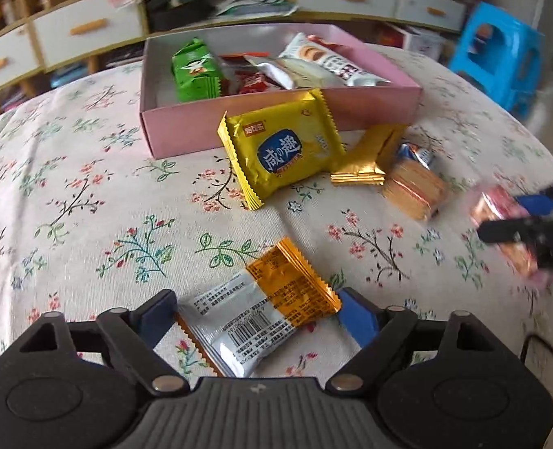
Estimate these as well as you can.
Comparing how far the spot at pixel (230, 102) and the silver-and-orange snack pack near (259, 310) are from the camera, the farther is the spot at pixel (230, 102).
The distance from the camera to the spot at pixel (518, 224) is 15 centimeters.
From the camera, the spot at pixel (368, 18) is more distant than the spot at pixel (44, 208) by 82 centimeters.
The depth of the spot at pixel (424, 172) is 20 centimeters.
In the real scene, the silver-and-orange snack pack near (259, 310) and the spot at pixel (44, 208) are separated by 19 centimeters, point to point.
